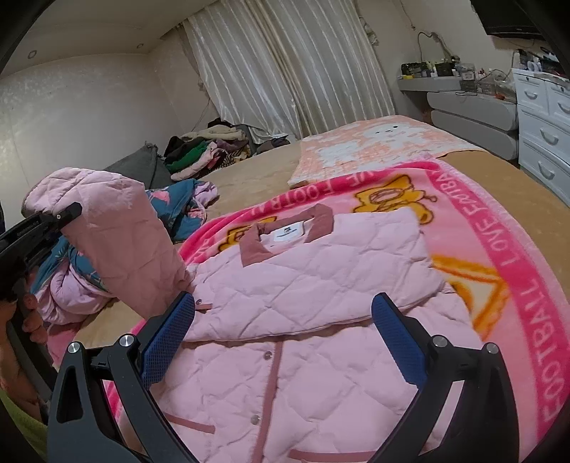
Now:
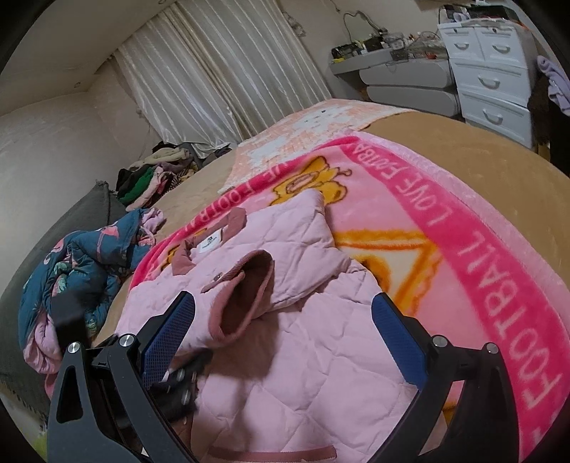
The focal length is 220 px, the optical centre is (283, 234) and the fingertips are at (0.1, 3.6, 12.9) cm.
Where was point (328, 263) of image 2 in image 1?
[432, 282]
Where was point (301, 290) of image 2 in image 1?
[408, 302]
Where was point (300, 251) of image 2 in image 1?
[408, 266]
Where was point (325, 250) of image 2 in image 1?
[430, 270]
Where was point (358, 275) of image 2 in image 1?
[453, 297]
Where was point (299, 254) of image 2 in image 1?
[406, 269]
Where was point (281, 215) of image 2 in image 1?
[385, 226]
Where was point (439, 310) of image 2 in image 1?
[504, 335]
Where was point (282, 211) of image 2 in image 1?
[385, 222]
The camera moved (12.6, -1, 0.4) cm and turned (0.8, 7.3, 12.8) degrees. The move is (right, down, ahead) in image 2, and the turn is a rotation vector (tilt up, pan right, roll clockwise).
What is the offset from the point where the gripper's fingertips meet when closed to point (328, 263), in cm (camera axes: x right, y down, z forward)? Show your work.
In image 1: (432, 282)
Lens distortion: too large to triangulate
Depth by eye: about 26.5 cm
Right of the camera = (x - centre x) * depth / focal length = (328 - 283) * 26.5 / 220 = 5.4 cm
Down from the camera = (y - centre y) * depth / focal length = (263 - 234) * 26.5 / 220 = 3.5 cm
From the fingertips = (right, down, depth) - fingertips = (5.4, 3.5, 26.5) - (0.1, 3.6, 12.9) = (5.3, -0.1, 13.6) cm
Between the fingers? no
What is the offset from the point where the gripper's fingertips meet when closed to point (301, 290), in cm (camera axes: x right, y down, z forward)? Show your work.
In image 1: (408, 302)
Lens distortion: too large to triangulate
Depth by eye: about 25.7 cm
Right of the camera: about 2.1 cm
Down from the camera: about 6.8 cm
From the fingertips = (right, down, depth) - fingertips = (2.1, 6.8, 25.7) - (0.1, 3.6, 12.9) = (2.0, 3.2, 12.8) cm
Between the fingers? no
